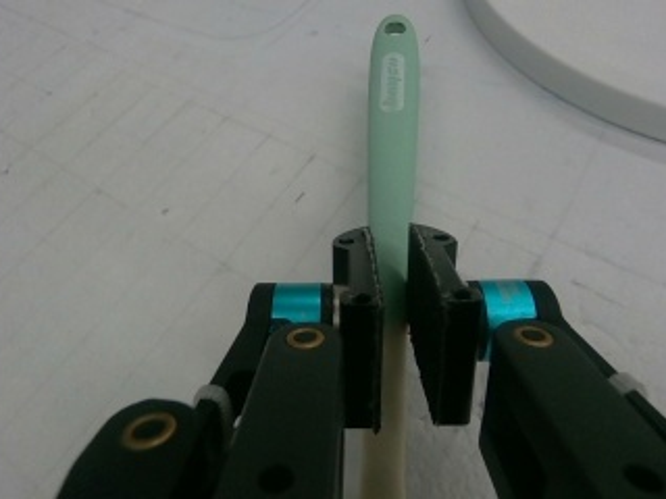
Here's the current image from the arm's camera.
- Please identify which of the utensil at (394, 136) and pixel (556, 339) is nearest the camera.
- Pixel (556, 339) is nearer the lens.
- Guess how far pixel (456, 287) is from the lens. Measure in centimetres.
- Roughly 7.8 centimetres.
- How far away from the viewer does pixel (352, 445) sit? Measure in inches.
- Close to 3.6 inches.
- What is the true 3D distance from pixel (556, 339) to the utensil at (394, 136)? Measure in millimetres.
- 68 millimetres
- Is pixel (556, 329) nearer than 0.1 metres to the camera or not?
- yep
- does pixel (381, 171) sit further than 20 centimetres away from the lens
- nope
